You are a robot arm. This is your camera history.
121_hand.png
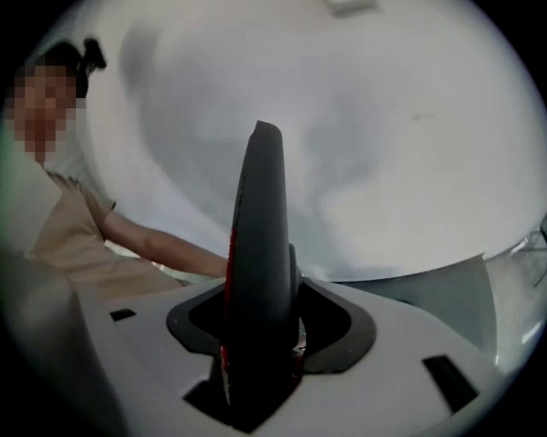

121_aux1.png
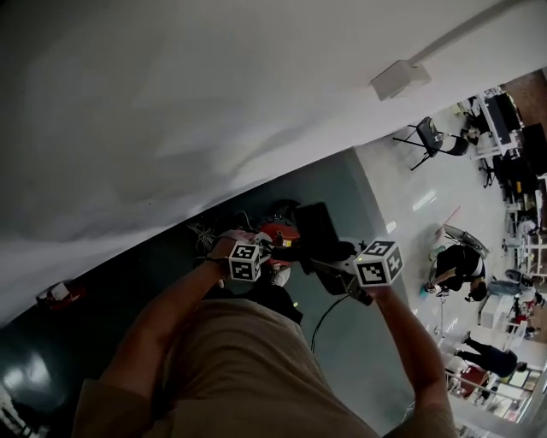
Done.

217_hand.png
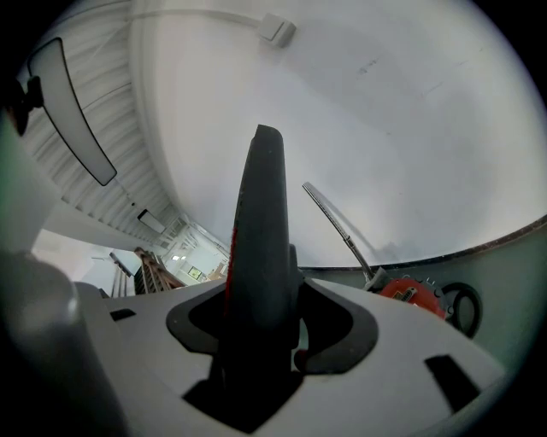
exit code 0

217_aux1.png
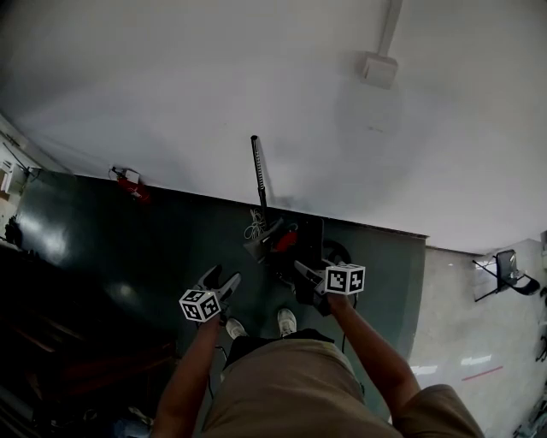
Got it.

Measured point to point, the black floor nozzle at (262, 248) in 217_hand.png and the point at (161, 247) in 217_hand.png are 5104 millimeters apart.
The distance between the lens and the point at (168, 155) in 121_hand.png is 376 millimeters.
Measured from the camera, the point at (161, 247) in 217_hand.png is 3452 millimeters away.
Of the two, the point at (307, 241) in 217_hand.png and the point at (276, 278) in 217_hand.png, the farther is the point at (307, 241) in 217_hand.png.
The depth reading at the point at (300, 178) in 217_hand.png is 582 millimeters.
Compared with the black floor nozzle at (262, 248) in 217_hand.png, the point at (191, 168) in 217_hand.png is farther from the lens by 922 millimeters.
